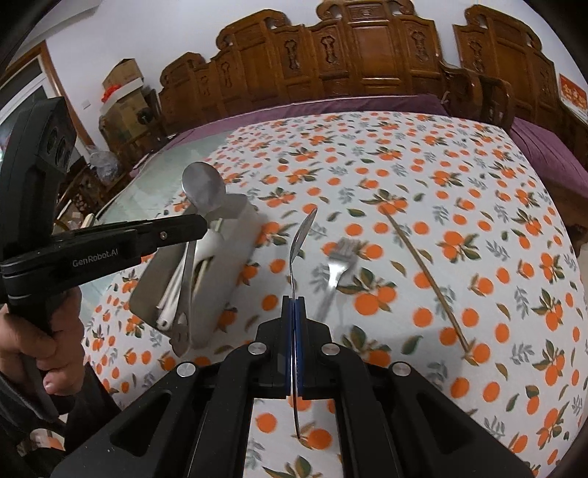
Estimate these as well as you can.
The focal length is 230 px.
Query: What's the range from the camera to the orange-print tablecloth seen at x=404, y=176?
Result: That's 12.5 in.
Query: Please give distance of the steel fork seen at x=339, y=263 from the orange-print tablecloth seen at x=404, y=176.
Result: Roughly 7.5 in.
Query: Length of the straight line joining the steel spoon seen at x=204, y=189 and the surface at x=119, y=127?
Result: roughly 83.3 in
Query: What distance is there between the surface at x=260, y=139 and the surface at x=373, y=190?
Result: Straight line: 15.1 in.
